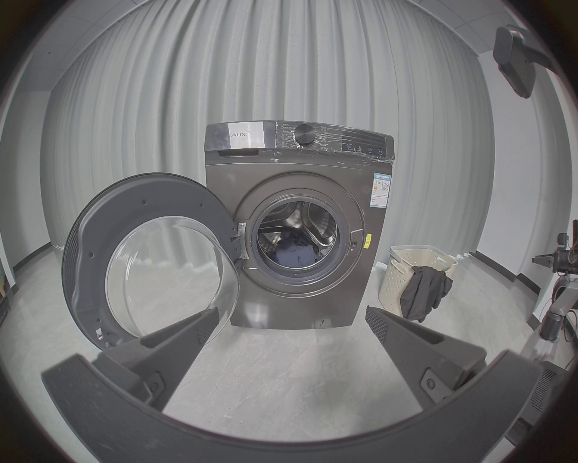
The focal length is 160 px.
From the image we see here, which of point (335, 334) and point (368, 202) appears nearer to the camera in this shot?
point (368, 202)

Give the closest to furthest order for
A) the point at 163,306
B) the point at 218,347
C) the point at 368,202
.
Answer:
the point at 368,202, the point at 218,347, the point at 163,306

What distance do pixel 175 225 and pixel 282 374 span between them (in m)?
0.641

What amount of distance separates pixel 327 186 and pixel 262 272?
1.212ft

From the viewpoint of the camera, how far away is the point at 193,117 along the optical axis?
0.747 metres

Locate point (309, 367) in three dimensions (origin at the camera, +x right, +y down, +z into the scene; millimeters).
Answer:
(83, 552, 508)

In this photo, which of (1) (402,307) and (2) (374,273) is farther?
(2) (374,273)

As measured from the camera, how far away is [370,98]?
2.467 feet

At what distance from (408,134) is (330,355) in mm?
1459

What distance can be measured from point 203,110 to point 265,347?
1333mm

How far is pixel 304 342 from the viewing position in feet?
2.040

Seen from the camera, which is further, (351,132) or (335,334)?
(335,334)

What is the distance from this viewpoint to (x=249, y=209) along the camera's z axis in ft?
1.583

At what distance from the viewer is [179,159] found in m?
0.841

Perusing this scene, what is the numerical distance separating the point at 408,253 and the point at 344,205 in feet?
2.239

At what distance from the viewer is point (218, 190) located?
0.450 metres

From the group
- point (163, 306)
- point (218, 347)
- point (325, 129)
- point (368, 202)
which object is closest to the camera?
point (325, 129)

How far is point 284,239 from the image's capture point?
85.1 centimetres

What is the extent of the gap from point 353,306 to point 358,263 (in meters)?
0.229

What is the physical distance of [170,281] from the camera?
0.921 metres

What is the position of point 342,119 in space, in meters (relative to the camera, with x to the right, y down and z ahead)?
(0.342, -0.706, 0.829)

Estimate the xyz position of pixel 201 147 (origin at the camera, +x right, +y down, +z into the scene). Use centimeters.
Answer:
(-55.3, -52.8, 83.9)

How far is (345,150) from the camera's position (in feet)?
1.329
